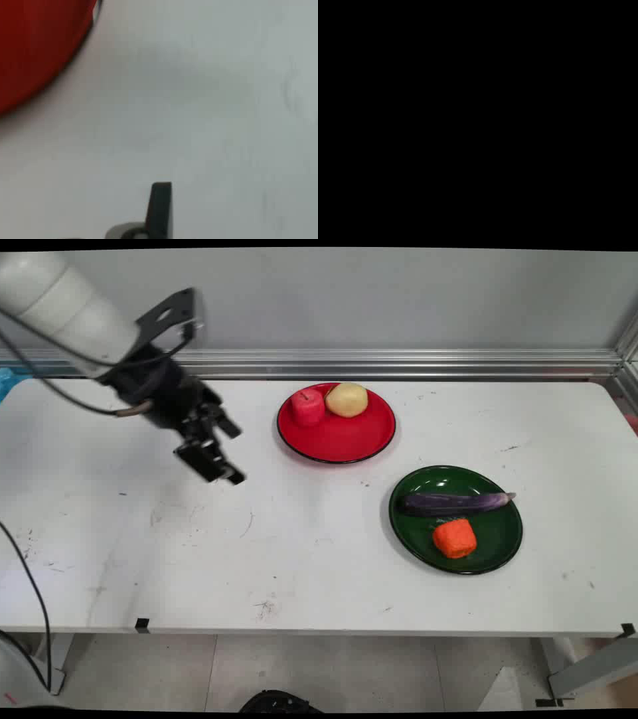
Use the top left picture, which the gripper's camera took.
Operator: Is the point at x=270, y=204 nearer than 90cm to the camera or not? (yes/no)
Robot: Yes
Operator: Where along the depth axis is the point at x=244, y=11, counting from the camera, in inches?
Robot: It's 15.8in away.
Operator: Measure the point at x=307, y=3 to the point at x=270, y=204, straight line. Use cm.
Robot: Around 16.0cm.
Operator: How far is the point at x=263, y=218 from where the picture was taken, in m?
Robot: Its depth is about 0.368m.
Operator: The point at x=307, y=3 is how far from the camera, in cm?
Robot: About 40.5cm from the camera.
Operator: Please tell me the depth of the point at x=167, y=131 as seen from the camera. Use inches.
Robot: The point at x=167, y=131 sits about 15.1in away.
